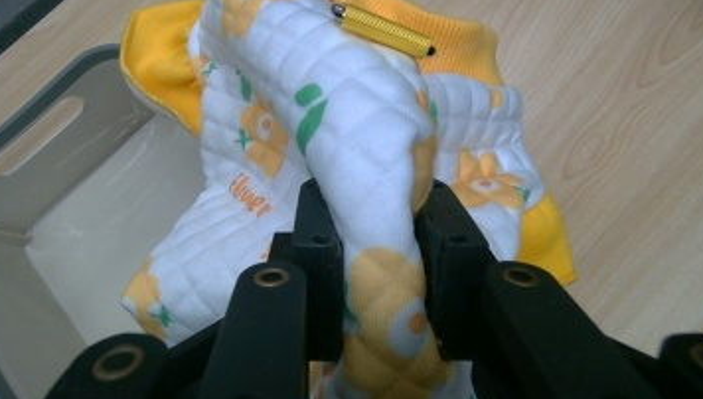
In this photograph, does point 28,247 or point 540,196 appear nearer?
point 540,196

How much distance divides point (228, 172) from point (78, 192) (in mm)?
277

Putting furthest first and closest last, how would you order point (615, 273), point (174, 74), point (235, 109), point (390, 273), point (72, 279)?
point (72, 279) > point (615, 273) > point (174, 74) > point (235, 109) > point (390, 273)

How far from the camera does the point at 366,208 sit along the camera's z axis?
0.083 meters

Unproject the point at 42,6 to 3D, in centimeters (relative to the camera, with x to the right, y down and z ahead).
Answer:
(-85.5, -53.2, 111.4)

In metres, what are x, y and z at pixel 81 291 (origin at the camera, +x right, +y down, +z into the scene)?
(-0.215, 0.073, 0.331)

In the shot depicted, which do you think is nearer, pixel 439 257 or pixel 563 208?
pixel 439 257

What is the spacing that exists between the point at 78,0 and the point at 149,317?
43.2 centimetres

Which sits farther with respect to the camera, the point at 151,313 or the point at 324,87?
the point at 151,313

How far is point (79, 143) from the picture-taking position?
0.327 m

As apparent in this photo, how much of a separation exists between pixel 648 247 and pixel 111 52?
1.317 ft

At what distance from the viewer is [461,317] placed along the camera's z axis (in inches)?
3.21

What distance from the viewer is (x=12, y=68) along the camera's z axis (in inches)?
15.43

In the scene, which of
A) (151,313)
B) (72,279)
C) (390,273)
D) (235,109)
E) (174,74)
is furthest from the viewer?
(72,279)

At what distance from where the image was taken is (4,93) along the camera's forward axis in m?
0.385

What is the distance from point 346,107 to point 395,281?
0.118 ft

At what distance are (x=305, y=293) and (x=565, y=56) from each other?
0.360m

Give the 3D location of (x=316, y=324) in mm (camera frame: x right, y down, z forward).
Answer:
(-7, 23, 81)

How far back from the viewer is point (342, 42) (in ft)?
0.304

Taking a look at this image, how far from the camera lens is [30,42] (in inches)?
15.66

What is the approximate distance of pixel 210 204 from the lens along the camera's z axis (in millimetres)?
141

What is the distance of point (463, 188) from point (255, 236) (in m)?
0.070

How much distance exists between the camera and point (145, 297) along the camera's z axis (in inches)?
4.50
